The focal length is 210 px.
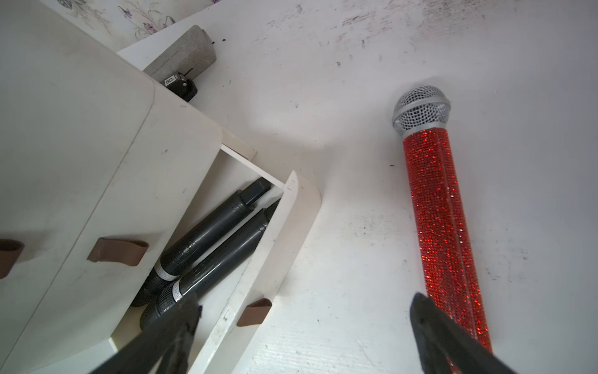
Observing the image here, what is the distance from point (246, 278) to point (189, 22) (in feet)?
1.661

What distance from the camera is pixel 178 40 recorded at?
37.8 cm

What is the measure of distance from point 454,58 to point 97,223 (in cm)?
38.7

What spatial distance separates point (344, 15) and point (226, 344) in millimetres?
410

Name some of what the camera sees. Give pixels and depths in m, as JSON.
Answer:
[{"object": "red glitter microphone", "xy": [443, 227], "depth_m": 0.177}, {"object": "grey block", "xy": [184, 55], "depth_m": 0.365}]

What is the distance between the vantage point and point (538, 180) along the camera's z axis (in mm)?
191

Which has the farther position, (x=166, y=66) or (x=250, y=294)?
(x=166, y=66)

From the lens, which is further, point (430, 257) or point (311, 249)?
point (311, 249)

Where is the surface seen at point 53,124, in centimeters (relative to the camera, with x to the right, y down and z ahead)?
(-15.0, -3.4, 12.6)

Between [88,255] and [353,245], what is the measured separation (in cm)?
24.7

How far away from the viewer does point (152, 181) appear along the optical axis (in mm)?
189

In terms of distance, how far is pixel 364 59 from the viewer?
0.278m

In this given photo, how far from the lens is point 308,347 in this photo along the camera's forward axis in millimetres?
229

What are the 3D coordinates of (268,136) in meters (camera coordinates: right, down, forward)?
(-0.047, -0.067, 0.306)

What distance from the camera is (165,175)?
7.65 inches

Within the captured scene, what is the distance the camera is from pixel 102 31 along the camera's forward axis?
20.65 inches

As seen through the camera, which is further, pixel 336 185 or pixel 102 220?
pixel 336 185

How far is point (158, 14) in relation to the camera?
1.602ft
